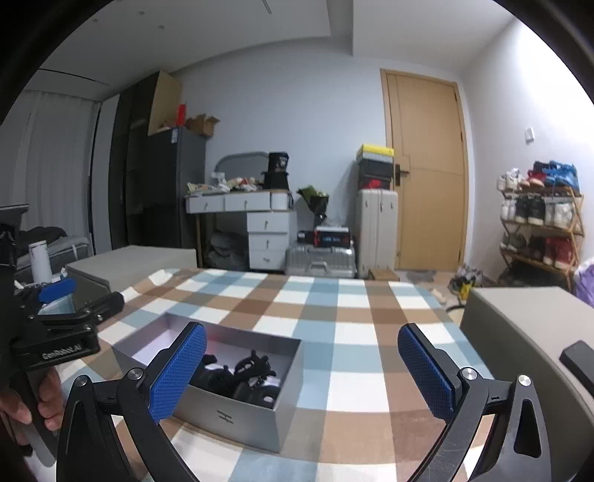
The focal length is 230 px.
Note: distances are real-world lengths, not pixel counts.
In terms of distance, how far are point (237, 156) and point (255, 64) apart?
119.2 centimetres

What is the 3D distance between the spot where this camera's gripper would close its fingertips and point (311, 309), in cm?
29.6

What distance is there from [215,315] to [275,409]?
29.2 cm

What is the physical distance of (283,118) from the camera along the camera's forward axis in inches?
77.61

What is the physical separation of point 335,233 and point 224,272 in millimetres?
975

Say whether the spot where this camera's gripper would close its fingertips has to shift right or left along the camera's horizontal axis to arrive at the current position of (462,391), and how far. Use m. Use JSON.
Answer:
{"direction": "right", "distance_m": 0.053}

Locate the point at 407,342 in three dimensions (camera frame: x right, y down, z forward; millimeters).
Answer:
(49, 40, 95)

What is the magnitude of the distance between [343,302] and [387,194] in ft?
4.33

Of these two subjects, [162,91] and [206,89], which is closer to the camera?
[162,91]

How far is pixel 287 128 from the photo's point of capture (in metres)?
1.99

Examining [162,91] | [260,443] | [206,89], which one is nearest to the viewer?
[260,443]

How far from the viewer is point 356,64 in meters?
1.72

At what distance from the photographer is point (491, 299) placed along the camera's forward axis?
0.30 metres

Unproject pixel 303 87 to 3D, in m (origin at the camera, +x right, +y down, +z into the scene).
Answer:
(-0.005, -1.734, 1.865)

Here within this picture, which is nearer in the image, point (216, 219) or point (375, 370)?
point (375, 370)

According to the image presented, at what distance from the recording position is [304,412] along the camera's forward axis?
0.19 meters

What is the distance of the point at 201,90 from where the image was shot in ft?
6.52

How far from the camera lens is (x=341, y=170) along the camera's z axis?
2.02m

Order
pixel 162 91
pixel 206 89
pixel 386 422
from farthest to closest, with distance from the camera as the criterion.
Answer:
pixel 206 89 → pixel 162 91 → pixel 386 422

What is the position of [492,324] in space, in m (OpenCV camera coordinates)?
(0.307, 0.108, 0.266)

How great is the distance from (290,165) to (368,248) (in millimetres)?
1097

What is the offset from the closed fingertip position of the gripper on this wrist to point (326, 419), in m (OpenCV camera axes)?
(0.020, 0.117, 0.047)

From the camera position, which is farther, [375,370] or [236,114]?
[236,114]

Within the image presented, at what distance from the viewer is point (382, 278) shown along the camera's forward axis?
1.40 meters

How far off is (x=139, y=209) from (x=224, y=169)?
1032mm

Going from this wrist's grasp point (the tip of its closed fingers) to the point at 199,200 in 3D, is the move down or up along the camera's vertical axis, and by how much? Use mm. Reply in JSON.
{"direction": "up", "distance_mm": 535}

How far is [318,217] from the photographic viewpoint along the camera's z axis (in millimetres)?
1990
